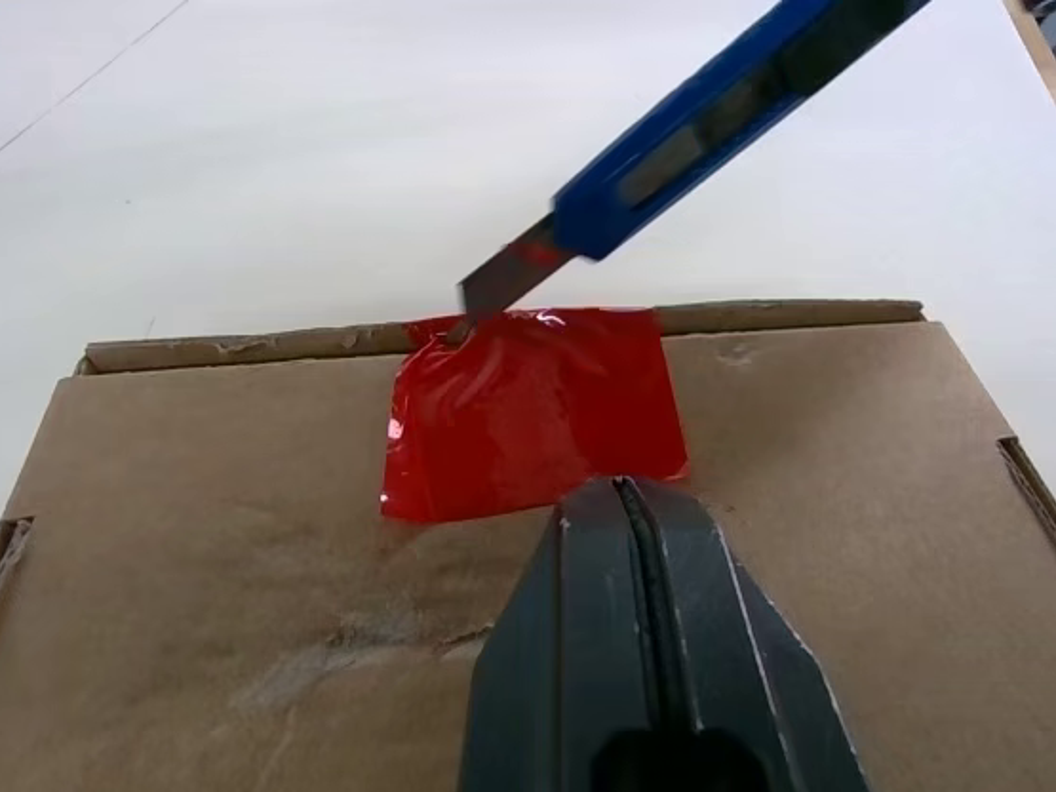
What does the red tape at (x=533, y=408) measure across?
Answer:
I'd say 0.043 m.
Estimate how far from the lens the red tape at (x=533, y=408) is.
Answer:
Roughly 0.115 m.
